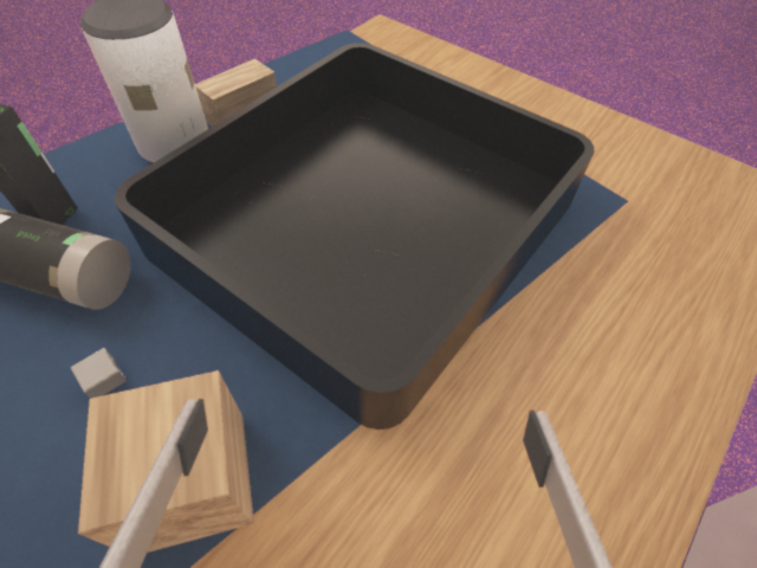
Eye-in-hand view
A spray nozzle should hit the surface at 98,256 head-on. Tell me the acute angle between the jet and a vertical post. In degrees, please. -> 90
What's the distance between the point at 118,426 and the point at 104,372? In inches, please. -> 3
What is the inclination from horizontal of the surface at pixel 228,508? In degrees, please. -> 90
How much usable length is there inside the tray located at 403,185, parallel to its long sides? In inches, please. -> 11
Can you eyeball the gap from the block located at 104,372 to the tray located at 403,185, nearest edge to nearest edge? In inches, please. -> 3
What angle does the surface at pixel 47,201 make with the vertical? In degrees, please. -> 0
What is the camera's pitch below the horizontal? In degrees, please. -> 53
